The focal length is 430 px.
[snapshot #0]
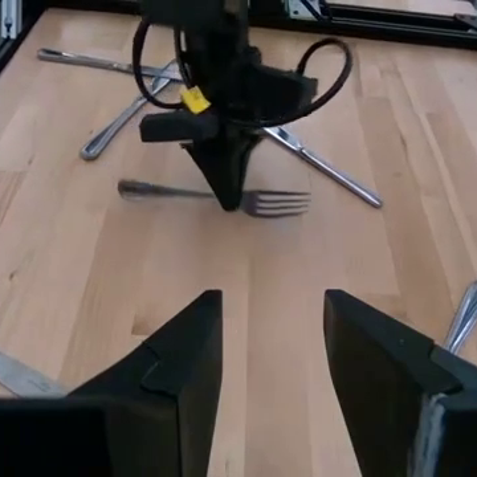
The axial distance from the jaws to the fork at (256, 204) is 33.4 cm.
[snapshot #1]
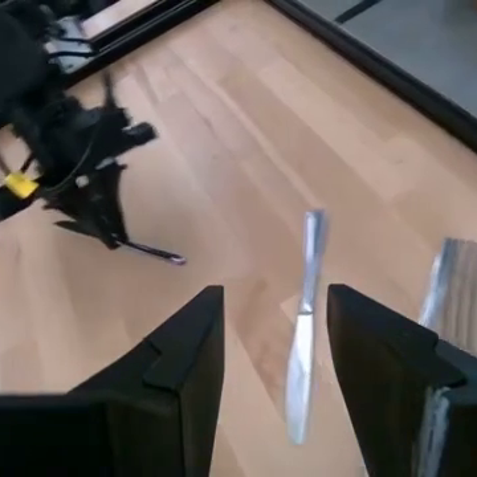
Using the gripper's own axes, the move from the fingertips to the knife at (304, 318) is 4.9 cm to the right, 14.5 cm down and 23.2 cm forward.
